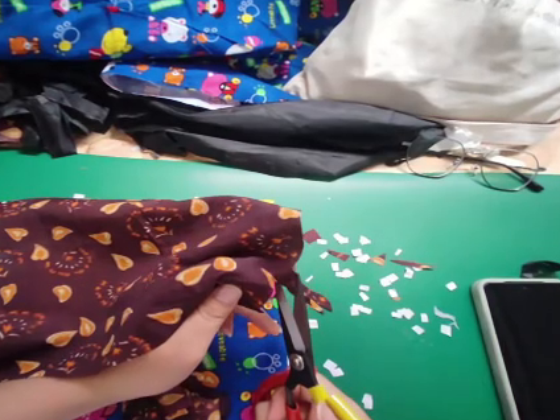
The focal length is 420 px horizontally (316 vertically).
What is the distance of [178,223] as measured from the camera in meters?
0.26

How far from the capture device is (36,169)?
0.33 metres

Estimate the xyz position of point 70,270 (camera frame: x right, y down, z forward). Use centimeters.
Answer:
(-14.5, 5.6, 27.4)

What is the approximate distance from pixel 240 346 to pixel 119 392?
9.5 centimetres

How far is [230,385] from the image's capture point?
0.27 m

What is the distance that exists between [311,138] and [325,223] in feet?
0.32

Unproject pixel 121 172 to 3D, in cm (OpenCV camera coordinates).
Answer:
(-13.6, -4.3, 34.7)

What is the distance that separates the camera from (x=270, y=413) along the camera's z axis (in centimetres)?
23.3

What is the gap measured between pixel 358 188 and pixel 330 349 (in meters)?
0.18

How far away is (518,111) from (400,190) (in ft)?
0.47

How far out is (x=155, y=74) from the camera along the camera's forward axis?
1.084ft

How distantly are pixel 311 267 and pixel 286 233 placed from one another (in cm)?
13.1

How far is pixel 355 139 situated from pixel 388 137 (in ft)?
0.10

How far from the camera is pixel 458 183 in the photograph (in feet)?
1.35

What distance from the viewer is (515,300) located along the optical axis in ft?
1.18

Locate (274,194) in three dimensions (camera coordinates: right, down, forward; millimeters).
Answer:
(-6, -18, 367)

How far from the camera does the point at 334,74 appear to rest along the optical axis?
0.37 meters

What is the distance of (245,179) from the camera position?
37.1 cm
